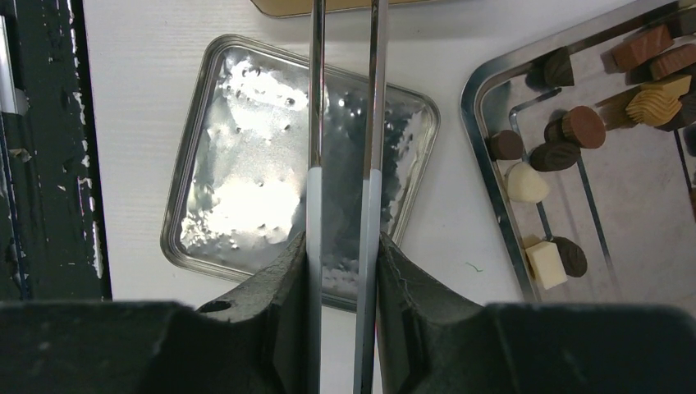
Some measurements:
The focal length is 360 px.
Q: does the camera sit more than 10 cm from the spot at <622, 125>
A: Yes.
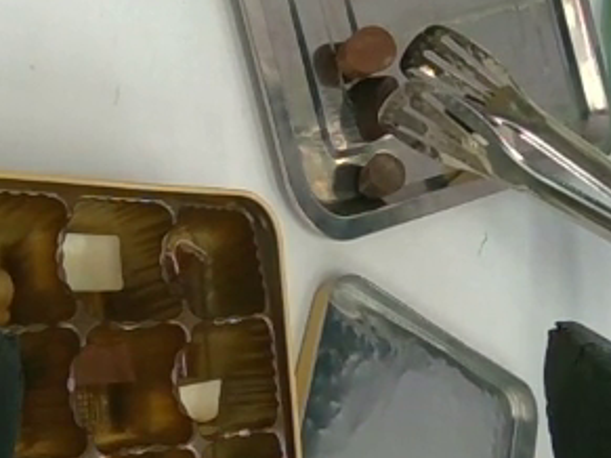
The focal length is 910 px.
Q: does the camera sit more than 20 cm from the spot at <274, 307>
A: Yes.
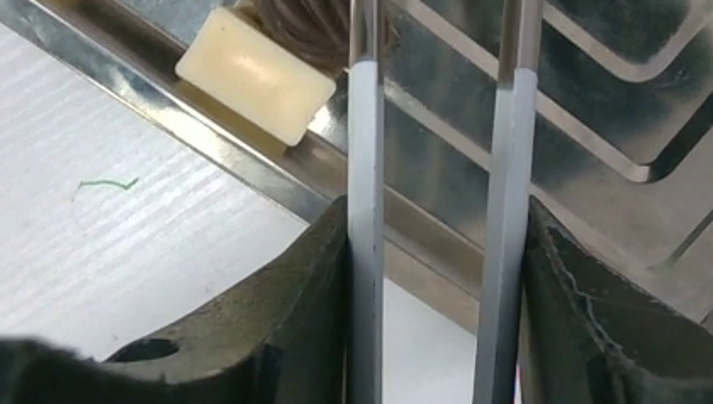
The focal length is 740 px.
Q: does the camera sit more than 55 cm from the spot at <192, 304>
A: No.
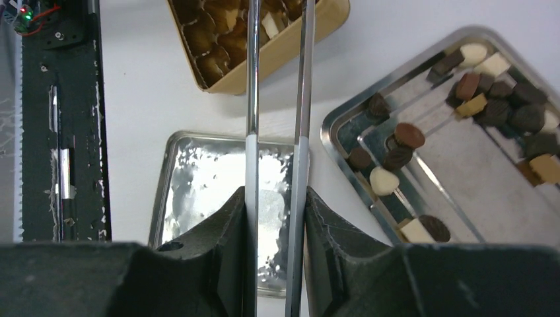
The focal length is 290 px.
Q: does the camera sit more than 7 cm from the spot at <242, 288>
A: Yes.
